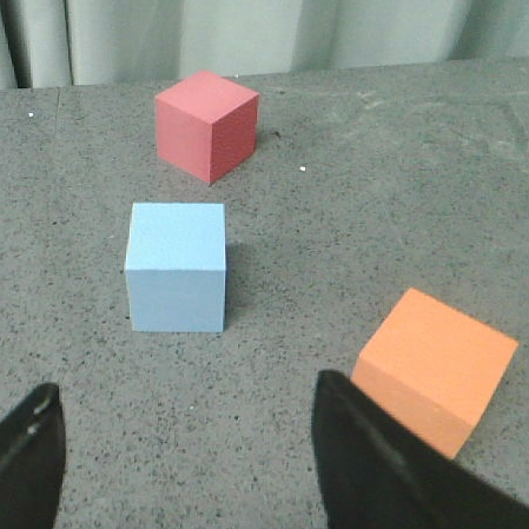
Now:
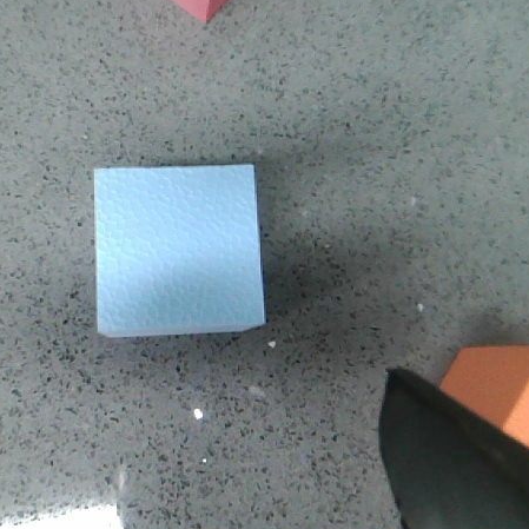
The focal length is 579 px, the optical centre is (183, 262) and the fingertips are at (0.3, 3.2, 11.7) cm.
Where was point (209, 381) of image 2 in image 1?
[198, 359]
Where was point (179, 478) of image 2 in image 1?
[171, 418]
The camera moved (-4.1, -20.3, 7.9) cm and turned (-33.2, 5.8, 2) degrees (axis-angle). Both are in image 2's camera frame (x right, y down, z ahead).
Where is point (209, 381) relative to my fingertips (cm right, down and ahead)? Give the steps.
In image 1: (198, 359)
Lens distortion: small
Corrected for the turn = (198, 359) rotated by (33.2, -5.8, -2) degrees = (134, 8)
Parallax in y = 8 - 381 = -373 px
Pixels from centre = 8 - 262 = -254 px
Depth = (focal length · move down - pixels from centre · move ahead) / parallax = (579 · (-20.3) - (-254) · 7.9) / (-373) = (-11753.7 - (-2006.6)) / (-373) = -9747.1 / (-373) = 26.1 cm
Right of the camera = (x - centre x) · depth / focal length = (209 - 183) · 26.1 / 579 = 1.2 cm
Down from the camera = (y - centre y) · depth / focal length = (381 - 262) · 26.1 / 579 = 5.4 cm
Offset = (right, down, depth) - fingertips = (1.2, 5.4, 26.1) - (0.3, 3.2, 11.7) = (0.9, 2.2, 14.4) cm
Would the fingertips close on that exact spot? no
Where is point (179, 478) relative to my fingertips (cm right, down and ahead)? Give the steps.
In image 1: (171, 418)
Lens distortion: small
Corrected for the turn = (171, 418) rotated by (33.2, -5.8, -2) degrees = (109, 74)
Parallax in y = 74 - 478 = -404 px
Pixels from centre = 74 - 262 = -188 px
Depth = (focal length · move down - pixels from centre · move ahead) / parallax = (579 · (-20.3) - (-188) · 7.9) / (-404) = (-11753.7 - (-1485.2)) / (-404) = -10268.5 / (-404) = 25.4 cm
Right of the camera = (x - centre x) · depth / focal length = (179 - 183) · 25.4 / 579 = -0.2 cm
Down from the camera = (y - centre y) · depth / focal length = (478 - 262) · 25.4 / 579 = 9.5 cm
Offset = (right, down, depth) - fingertips = (-0.2, 9.5, 25.4) - (0.3, 3.2, 11.7) = (-0.5, 6.3, 13.7) cm
Would the fingertips close on that exact spot? no
